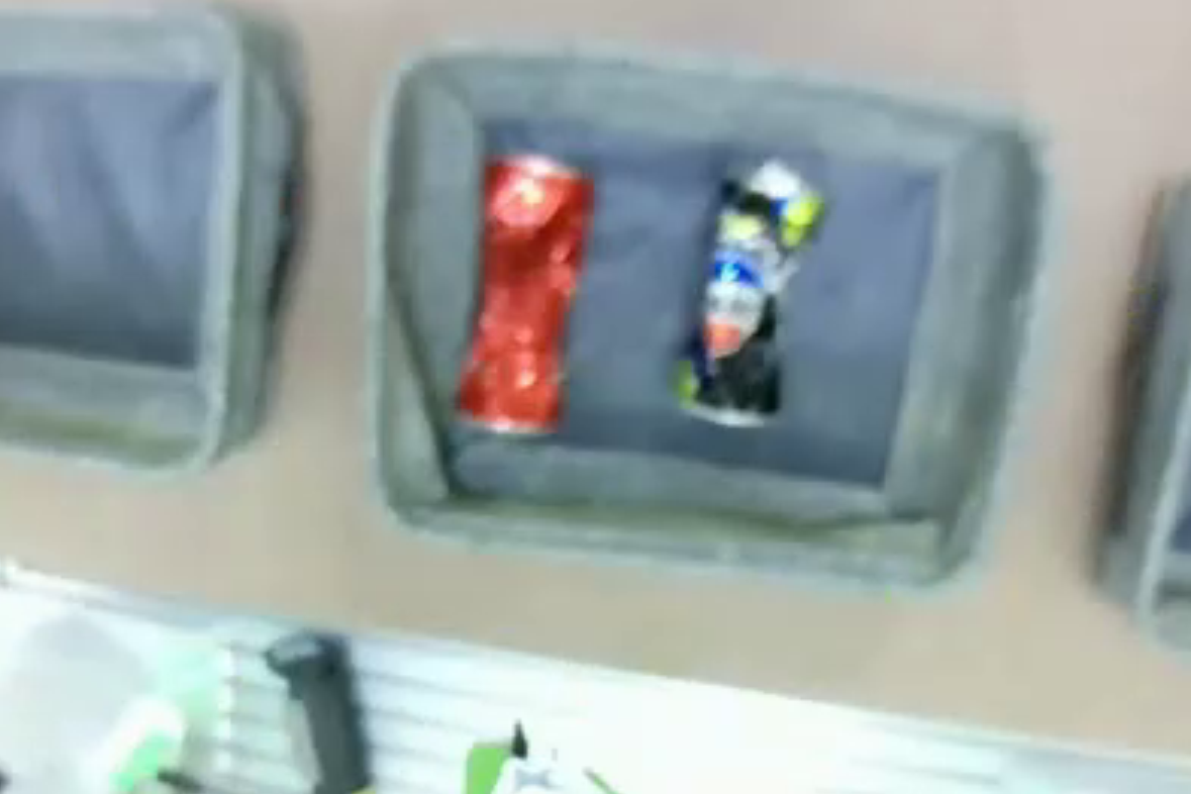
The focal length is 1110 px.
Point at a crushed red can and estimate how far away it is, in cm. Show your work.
Pixel: (534, 201)
Edges: (509, 427), (542, 160)
Size in the image = sqrt((542 - 509)^2 + (427 - 160)^2) = 269 px
Real size: about 12.1 cm
Distance = focal length * real size / size in the image = 1110 * 12.1 / 269 = 49.9 cm
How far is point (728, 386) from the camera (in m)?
0.482
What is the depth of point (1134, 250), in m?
0.472
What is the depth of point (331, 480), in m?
0.589
